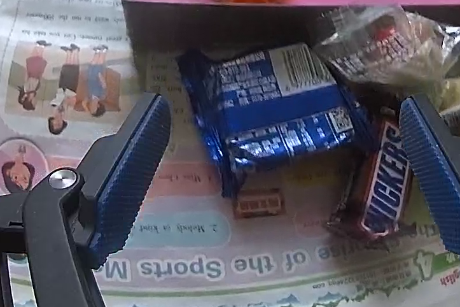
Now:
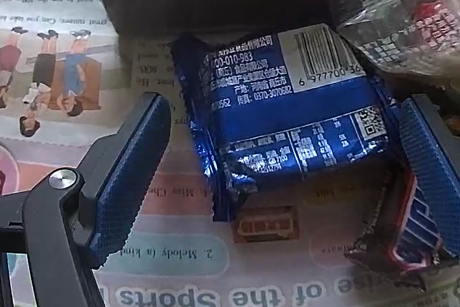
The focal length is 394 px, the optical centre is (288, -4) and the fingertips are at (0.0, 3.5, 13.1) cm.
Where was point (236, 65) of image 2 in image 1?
[237, 74]
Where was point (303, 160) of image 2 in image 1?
[290, 147]
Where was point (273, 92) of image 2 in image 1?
[266, 95]
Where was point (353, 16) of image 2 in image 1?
[327, 38]
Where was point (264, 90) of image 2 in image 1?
[259, 94]
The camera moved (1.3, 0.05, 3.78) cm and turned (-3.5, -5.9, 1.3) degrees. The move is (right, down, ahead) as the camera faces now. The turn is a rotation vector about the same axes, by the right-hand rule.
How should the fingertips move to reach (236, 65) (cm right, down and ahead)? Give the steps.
In image 1: (237, 74)
Lens distortion: small
Corrected for the turn = (237, 74) rotated by (3.5, 5.9, -1.3) degrees = (280, 49)
Shift in x = 280 - 236 = 44 px
Pixels from centre = 280 - 288 = -8 px
Depth = (focal length * move right - pixels from centre * move ahead) / shift = (394 * 1.3 - (-8) * 3.78) / 44 = (512.2 - (-30.24)) / 44 = 542.44 / 44 = 12.3 cm
Right of the camera = (x - centre x) * depth / focal length = (236 - 288) * 12.3 / 394 = -1.6 cm
Down from the camera = (y - centre y) * depth / focal length = (65 - (-4)) * 12.3 / 394 = 2.2 cm
Offset = (right, down, depth) - fingertips = (-1.6, 2.2, 12.3) - (0.0, 3.5, 13.1) = (-1.6, -1.3, -0.8) cm
Would the fingertips close on that exact spot? maybe
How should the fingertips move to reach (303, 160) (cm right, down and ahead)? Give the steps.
In image 1: (290, 147)
Lens distortion: significant, but it mostly cancels in the depth
Corrected for the turn = (290, 147) rotated by (3.5, 5.9, -1.3) degrees = (333, 120)
Shift in y = 120 - 160 = -40 px
Pixels from centre = 120 - (-4) = 124 px
Depth = (focal length * move down - pixels from centre * move ahead) / shift = (394 * 0.05 - 124 * 3.78) / (-40) = (19.7 - 468.72) / (-40) = -449.02 / (-40) = 11.2 cm
Right of the camera ~ 0.4 cm
Down from the camera ~ 5.0 cm
Offset = (right, down, depth) - fingertips = (0.4, 5.0, 11.2) - (0.0, 3.5, 13.1) = (0.4, 1.5, -1.9) cm
Would the fingertips close on that exact spot? yes
